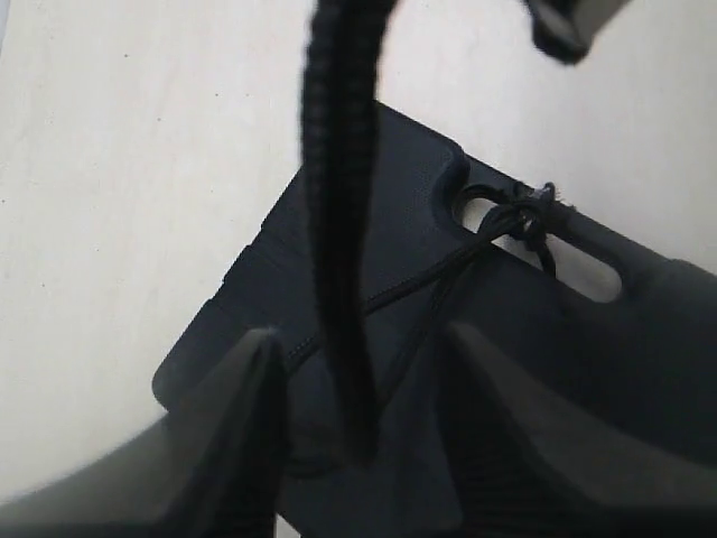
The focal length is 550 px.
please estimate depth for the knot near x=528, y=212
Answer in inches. 10.9
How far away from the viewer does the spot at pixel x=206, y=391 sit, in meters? 0.088
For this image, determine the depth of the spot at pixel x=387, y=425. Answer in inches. 10.4
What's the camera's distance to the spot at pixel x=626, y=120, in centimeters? 33.3
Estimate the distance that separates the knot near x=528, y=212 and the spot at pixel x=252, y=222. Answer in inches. 7.3
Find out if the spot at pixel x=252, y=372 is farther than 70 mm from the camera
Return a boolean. true
